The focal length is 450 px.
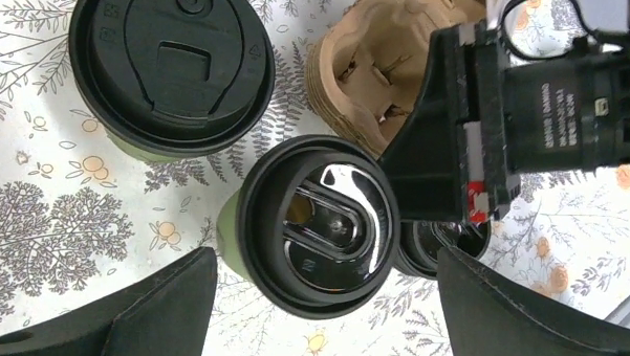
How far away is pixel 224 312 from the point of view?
0.999 ft

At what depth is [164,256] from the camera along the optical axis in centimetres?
29.4

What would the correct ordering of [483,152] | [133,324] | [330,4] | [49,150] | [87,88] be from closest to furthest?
[133,324] < [87,88] < [483,152] < [49,150] < [330,4]

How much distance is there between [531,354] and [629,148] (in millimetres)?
165

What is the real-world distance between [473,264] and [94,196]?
242mm

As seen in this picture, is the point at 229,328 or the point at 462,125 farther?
the point at 229,328

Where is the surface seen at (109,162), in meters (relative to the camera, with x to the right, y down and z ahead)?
(-0.129, -0.009, 0.289)

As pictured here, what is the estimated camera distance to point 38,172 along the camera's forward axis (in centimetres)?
27.2

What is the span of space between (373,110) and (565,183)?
26.3 cm

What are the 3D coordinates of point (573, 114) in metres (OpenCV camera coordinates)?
(0.118, -0.029, 0.201)

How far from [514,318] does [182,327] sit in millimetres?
79

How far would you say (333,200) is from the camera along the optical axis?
22.0 centimetres

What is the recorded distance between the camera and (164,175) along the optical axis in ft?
0.989

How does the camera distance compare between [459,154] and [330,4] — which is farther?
[330,4]

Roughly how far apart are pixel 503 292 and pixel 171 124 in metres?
0.144

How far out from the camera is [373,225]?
0.744 ft

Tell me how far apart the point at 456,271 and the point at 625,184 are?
1.692 ft

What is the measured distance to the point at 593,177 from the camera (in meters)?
0.495

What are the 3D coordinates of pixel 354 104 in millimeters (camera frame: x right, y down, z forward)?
(26, -48, 294)

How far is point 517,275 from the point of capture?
42.4 centimetres

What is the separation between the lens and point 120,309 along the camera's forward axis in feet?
0.297

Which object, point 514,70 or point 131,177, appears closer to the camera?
point 514,70

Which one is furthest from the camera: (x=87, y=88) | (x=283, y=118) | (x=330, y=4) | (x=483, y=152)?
(x=330, y=4)
